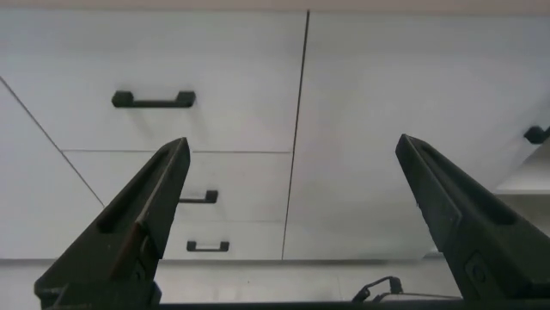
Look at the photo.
**Which one is more distant from the lens: pixel (149, 210) or pixel (352, 261)?
Options: pixel (352, 261) | pixel (149, 210)**
pixel (352, 261)

**is the camera less than 60 cm away from pixel (351, 108)
Options: No | Yes**
Yes

**From this vantage point, how far off is pixel (94, 82)?
Options: 18.3 cm | 10.1 cm | 33.3 cm | 60.4 cm**
33.3 cm

**Would pixel (31, 227) be more than 100 cm from the camera in this shot?
Options: No | Yes**
No

**Which is the far one, pixel (161, 25) or pixel (273, 255)?
Options: pixel (161, 25) | pixel (273, 255)**
pixel (273, 255)

